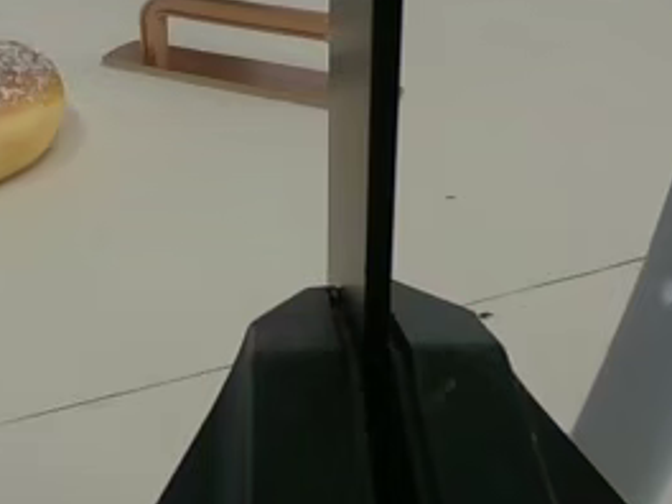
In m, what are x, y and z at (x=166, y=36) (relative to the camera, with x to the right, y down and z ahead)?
(-0.074, -0.093, 0.433)

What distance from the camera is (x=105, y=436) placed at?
0.23 meters

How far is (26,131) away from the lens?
1.109 feet

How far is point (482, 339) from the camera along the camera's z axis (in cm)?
7.7

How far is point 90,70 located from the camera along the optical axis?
17.21 inches

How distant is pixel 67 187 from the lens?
1.119 feet

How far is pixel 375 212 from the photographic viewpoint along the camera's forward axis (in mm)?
81

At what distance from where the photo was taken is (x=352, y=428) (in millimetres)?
69

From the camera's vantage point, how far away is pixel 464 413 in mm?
71

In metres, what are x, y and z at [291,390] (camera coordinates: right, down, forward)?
(-0.003, 0.010, 0.072)

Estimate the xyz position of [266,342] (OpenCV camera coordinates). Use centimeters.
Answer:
(-0.5, 0.7, 7.7)

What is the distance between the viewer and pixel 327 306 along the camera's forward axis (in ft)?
0.28
